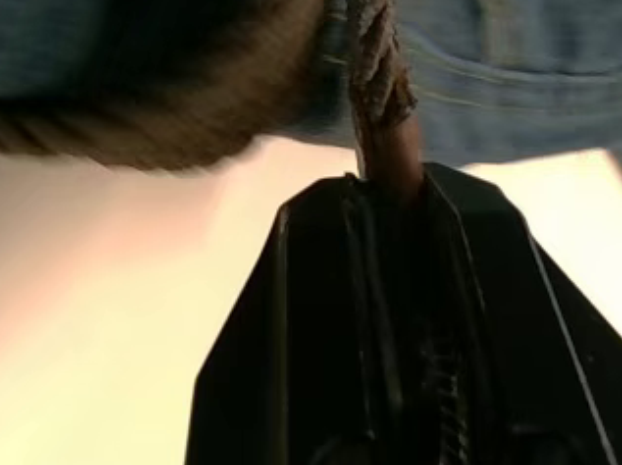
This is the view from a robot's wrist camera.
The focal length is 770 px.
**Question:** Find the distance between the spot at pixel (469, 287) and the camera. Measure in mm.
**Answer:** ~68 millimetres

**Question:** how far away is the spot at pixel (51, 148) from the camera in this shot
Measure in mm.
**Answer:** ~101 millimetres

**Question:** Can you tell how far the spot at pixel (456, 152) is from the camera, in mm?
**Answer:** ~187 millimetres

